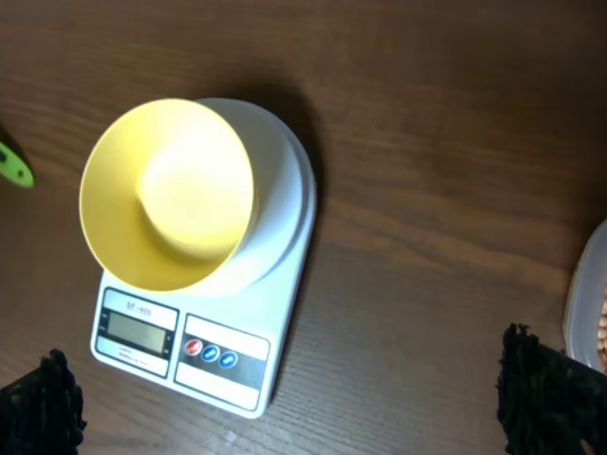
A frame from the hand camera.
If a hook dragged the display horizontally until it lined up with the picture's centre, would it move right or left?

right

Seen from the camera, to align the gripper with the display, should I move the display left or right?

right

